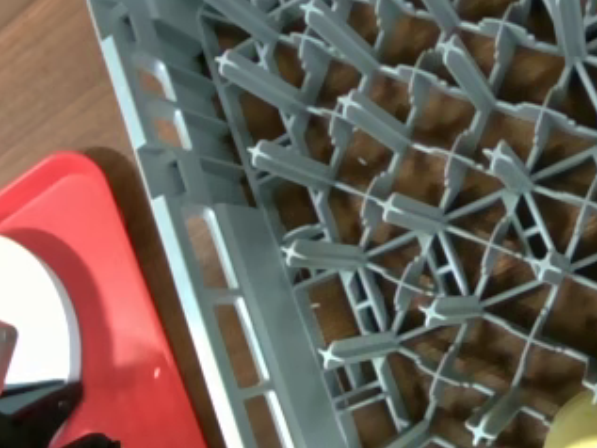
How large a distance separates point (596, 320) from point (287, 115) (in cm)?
21.8

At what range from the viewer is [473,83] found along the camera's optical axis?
0.304 m

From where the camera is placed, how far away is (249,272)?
1.146ft

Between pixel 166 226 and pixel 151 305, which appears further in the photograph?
pixel 151 305

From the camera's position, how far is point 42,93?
51.8 cm

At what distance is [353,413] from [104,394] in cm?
19.3

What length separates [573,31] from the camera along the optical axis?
276 millimetres

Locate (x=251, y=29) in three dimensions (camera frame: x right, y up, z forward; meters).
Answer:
(-0.026, 0.117, 0.380)

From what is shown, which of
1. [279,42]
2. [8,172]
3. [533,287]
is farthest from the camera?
[8,172]

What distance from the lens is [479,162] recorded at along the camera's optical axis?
33.3cm

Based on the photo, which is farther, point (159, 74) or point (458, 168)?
point (159, 74)

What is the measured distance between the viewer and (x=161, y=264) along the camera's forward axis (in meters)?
0.444

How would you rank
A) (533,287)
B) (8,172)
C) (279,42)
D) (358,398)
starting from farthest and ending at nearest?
(8,172)
(279,42)
(358,398)
(533,287)

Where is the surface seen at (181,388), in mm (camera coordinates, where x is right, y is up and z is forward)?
(-75, -109, 418)

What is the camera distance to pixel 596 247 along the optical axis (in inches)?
11.74

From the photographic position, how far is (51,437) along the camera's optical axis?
1.399 feet

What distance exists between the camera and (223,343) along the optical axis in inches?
12.18

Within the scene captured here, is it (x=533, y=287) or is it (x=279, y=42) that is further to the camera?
(x=279, y=42)

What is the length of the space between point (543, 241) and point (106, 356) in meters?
0.315

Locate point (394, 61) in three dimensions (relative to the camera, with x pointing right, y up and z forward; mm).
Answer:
(59, 98, 368)

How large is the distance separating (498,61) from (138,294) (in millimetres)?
287

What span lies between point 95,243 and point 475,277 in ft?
0.929
